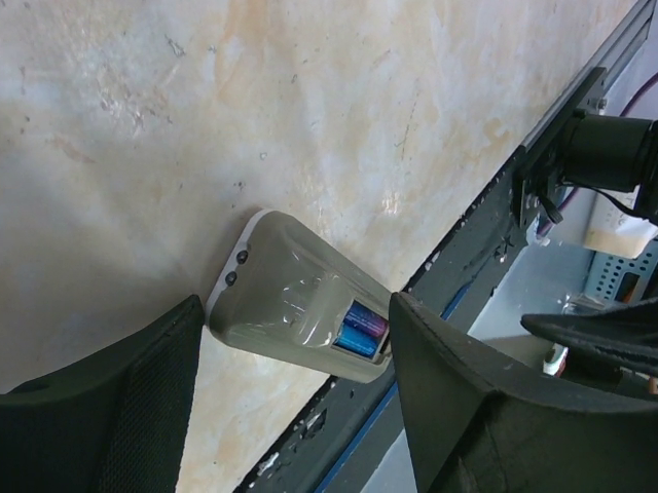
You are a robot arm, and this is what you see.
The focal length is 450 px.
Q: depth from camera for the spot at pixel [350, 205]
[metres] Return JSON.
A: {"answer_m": 0.203}
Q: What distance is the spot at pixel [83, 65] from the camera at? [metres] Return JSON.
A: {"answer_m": 0.100}
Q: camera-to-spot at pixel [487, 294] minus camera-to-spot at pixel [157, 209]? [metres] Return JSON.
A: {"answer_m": 0.265}
